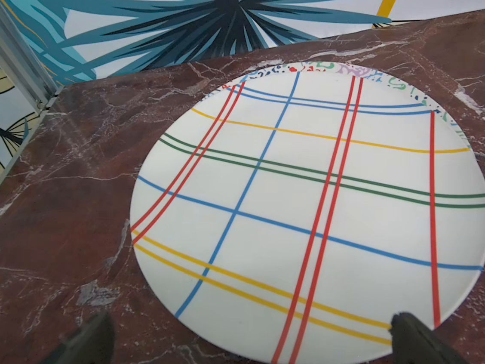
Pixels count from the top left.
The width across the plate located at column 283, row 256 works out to 240 mm.
